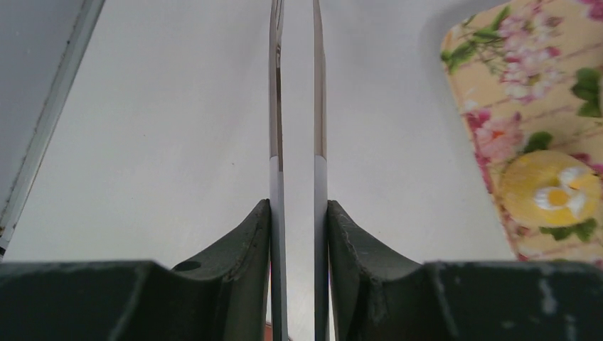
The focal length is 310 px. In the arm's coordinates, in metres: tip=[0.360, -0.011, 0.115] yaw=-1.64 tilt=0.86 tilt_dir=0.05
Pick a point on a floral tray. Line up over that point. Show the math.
Floral tray: at (522, 55)
Where the gripper would land: (319, 188)
Error right in the picture: about 0.150 m
Error up in the picture: about 0.100 m
Picture right, in the arm's axes = (cos(yaw), sin(yaw)) = (cos(-1.64), sin(-1.64)) = (-0.069, -0.998)
Picture up, in the arm's axes = (-sin(yaw), cos(yaw)) = (0.998, -0.069)
Move = error right * picture right + error up * picture up = 0.150 * (-0.069, -0.998) + 0.100 * (0.998, -0.069) = (0.089, -0.157) m
New position = tip + move = (0.360, -0.011) + (0.089, -0.157) = (0.449, -0.168) m
Length of the move = sqrt(0.089^2 + (-0.157)^2) = 0.180 m
Lined up already (within 0.02 m)? 0.180 >= 0.02, so no
